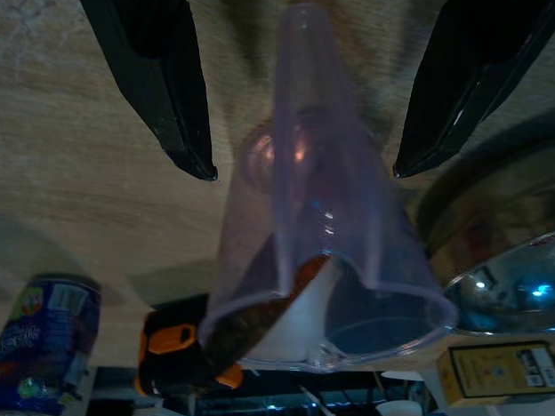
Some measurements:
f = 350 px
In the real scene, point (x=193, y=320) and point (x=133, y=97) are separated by 27.1cm, point to point.
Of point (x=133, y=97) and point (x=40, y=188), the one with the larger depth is point (x=40, y=188).
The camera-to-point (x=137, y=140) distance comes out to 17.9cm.
